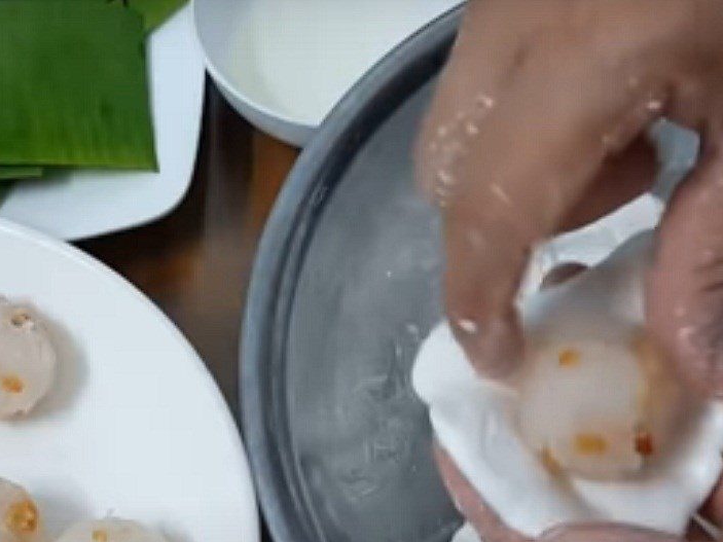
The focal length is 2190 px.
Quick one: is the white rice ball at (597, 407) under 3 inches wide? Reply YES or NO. YES
